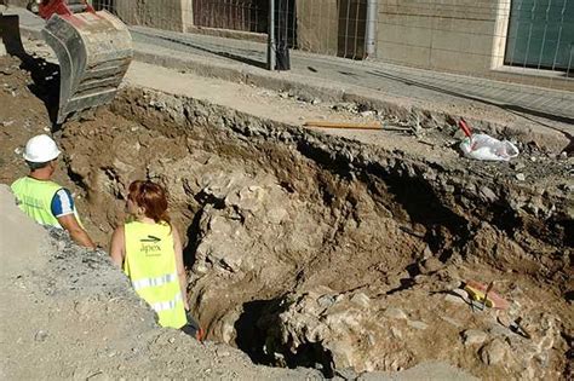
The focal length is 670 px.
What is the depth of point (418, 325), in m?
4.730
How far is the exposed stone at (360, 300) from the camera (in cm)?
496.9
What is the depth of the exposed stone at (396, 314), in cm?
481.2
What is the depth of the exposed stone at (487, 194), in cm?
552.0
